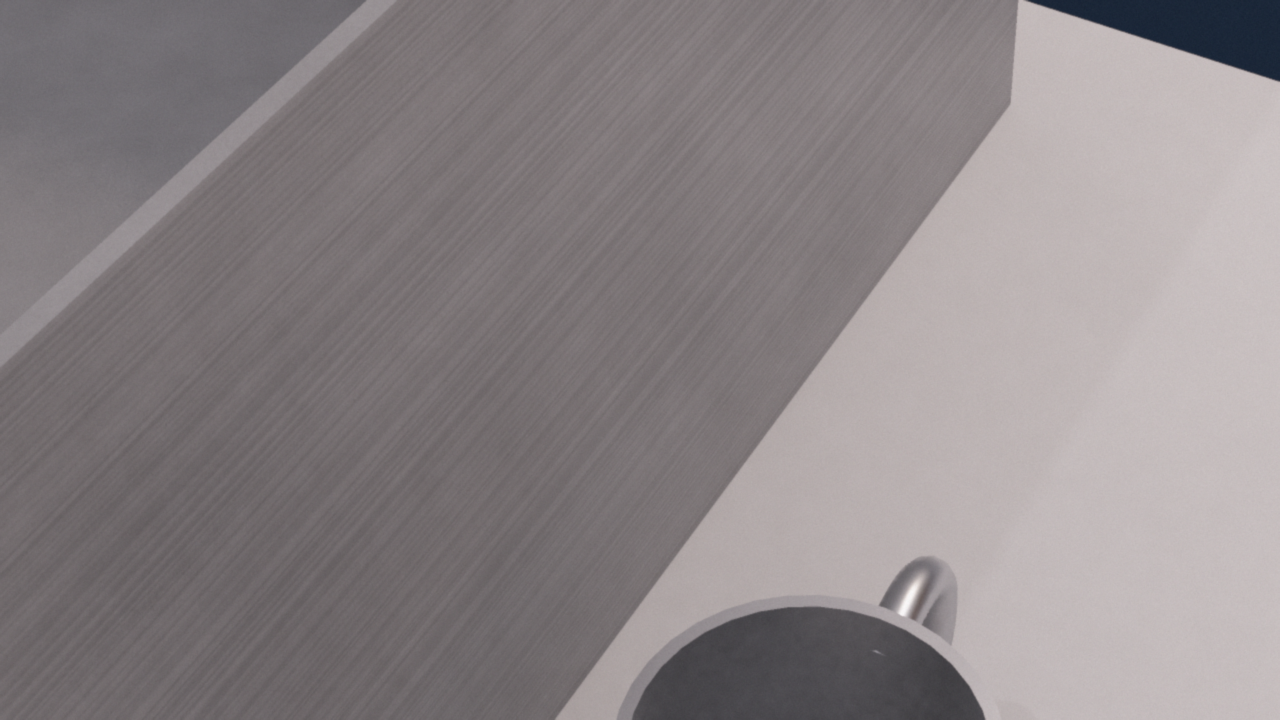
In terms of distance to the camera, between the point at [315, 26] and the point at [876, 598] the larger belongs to the point at [315, 26].
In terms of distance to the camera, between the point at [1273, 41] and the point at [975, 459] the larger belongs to the point at [1273, 41].
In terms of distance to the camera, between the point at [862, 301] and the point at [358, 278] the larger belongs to the point at [862, 301].
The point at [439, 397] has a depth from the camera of 42.8 centimeters.
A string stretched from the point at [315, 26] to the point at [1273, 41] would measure 35.9 centimeters.
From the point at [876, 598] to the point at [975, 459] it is 5.4 centimeters.
